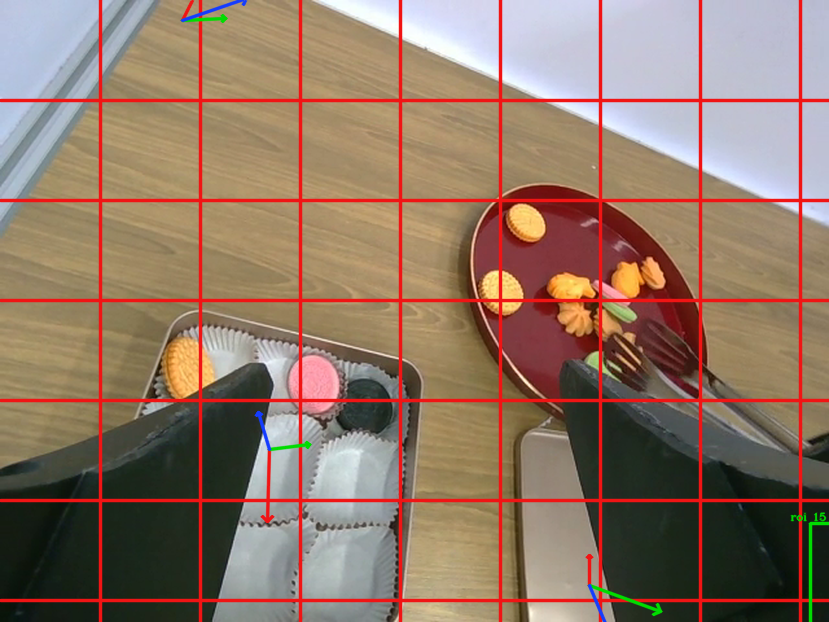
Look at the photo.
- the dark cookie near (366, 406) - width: 3.7 cm
